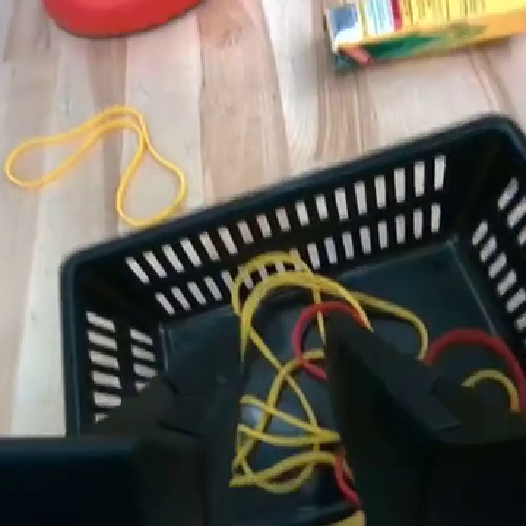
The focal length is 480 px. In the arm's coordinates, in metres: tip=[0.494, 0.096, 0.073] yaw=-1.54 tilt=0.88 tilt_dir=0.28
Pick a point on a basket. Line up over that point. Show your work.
Basket: pixel (436, 224)
Going straight down, the gripper lands at: (336, 405)
Error right in the image ≈ 0.046 m
Error up in the image ≈ 0.065 m
Image right, in the arm's axes = (cos(yaw), sin(yaw)) = (cos(-1.54), sin(-1.54)) = (0.031, -1.000)
Image up, in the arm's axes = (-sin(yaw), cos(yaw)) = (1.000, 0.031)
Move = error right × image right + error up × image up = 0.046 × (0.031, -1.000) + 0.065 × (1.000, 0.031) = (0.066, -0.044) m
New position = tip + move = (0.494, 0.096) + (0.066, -0.044) = (0.560, 0.052) m
Distance to move = √(0.066² + (-0.044)²) = 0.079 m
Lined up before the move (within 0.02 m)? 0.079 ≥ 0.02, so no
